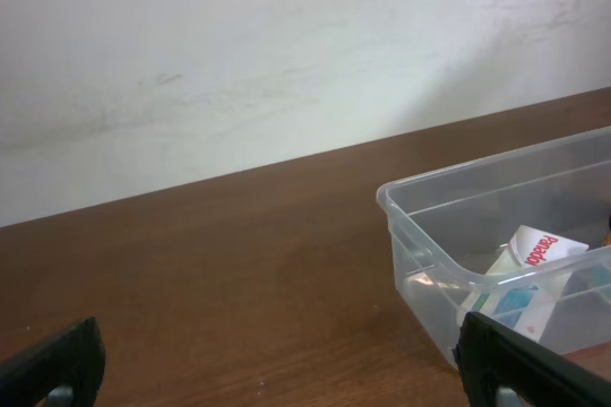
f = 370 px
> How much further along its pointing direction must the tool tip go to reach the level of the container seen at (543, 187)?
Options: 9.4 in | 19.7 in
9.4 in
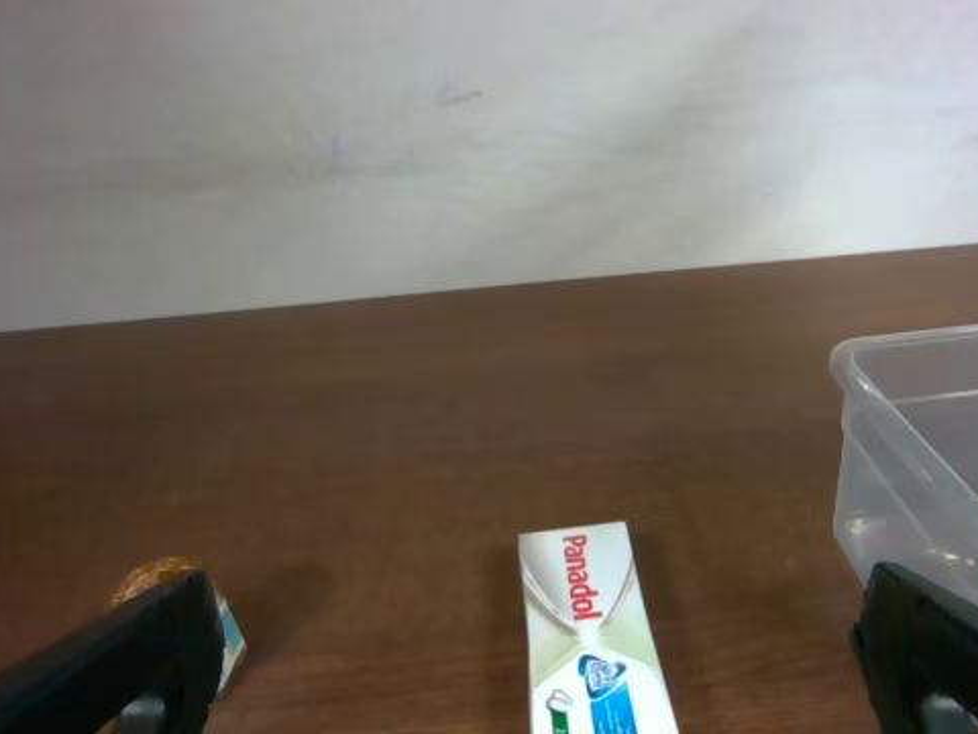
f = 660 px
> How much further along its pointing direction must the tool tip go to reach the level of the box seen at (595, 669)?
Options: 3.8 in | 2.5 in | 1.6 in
3.8 in
